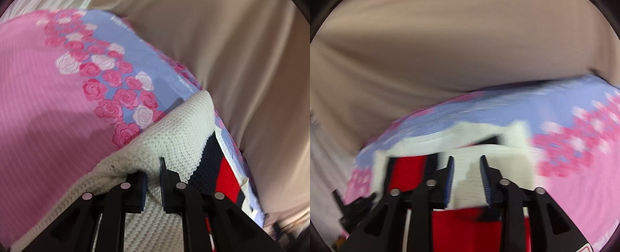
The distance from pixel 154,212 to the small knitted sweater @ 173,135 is 89 mm.
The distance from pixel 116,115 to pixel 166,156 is 68 mm.
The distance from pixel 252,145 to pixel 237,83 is 235 mm.
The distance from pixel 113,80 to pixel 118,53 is 74 mm.
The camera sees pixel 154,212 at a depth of 113 mm.
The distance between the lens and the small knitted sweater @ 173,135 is 139 mm.
